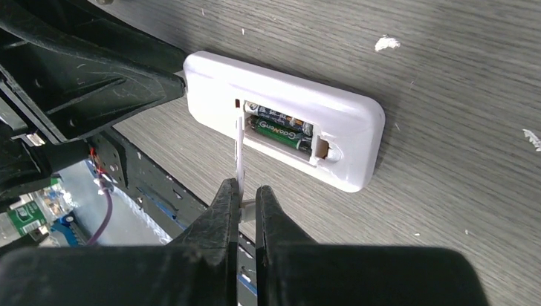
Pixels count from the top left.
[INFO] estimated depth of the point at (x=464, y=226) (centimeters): 14.9
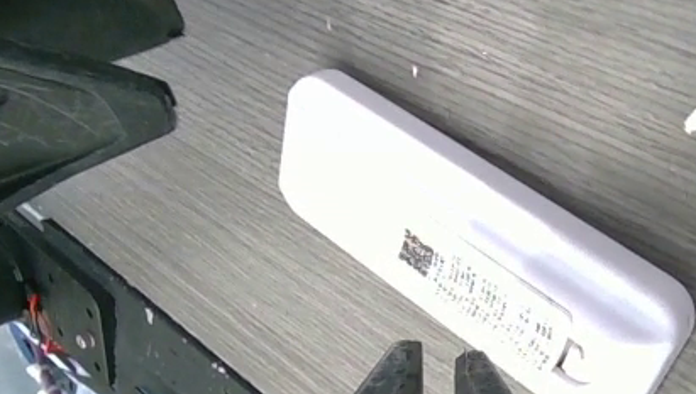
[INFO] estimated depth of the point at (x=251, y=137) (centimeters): 27.5
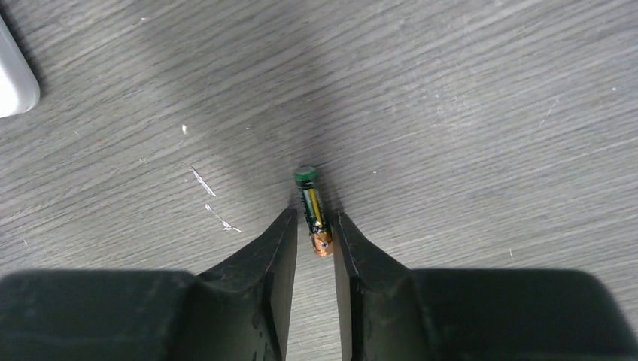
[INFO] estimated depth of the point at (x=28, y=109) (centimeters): 12.3
